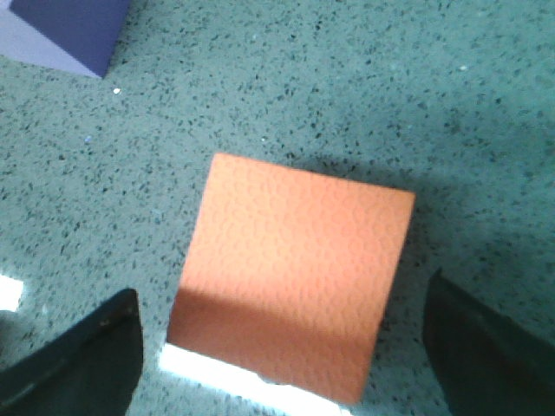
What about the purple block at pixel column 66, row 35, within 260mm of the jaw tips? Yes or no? Yes
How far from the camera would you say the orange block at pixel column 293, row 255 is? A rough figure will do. 119mm.
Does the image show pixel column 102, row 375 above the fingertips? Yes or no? No.
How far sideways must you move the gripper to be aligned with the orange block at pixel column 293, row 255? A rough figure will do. For the orange block at pixel column 293, row 255: 2mm to the right.
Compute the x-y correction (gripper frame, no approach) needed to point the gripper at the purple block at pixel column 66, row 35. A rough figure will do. The in-plane displacement from the gripper axis to the purple block at pixel column 66, row 35 amounts to 92mm to the left and 71mm up.
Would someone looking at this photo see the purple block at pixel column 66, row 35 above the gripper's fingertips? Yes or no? Yes.
